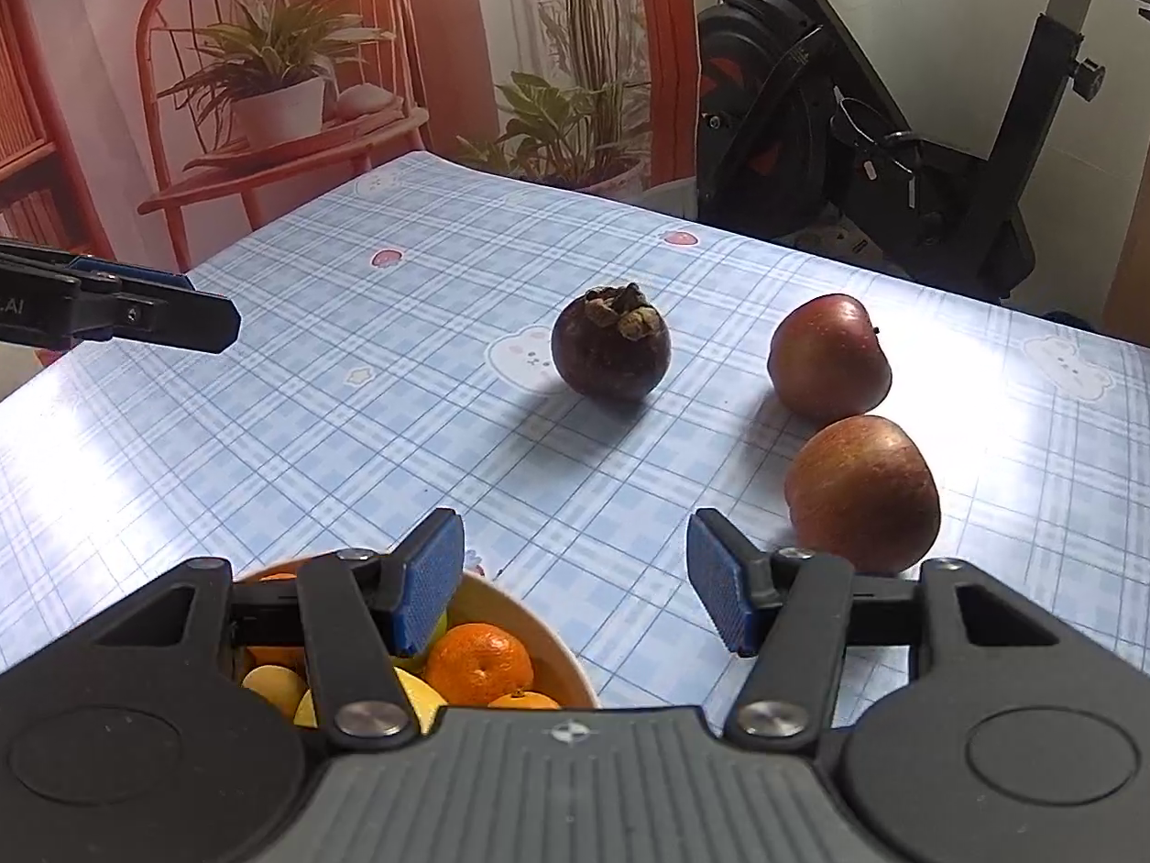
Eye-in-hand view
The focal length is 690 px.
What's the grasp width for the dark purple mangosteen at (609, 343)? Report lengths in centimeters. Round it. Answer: 6 cm or so.
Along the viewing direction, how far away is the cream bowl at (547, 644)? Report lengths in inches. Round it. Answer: Depth: 9 in.
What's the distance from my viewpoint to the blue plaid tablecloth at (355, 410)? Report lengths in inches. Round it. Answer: I'd say 15 in.
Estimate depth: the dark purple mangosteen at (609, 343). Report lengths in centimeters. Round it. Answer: Close to 33 cm.
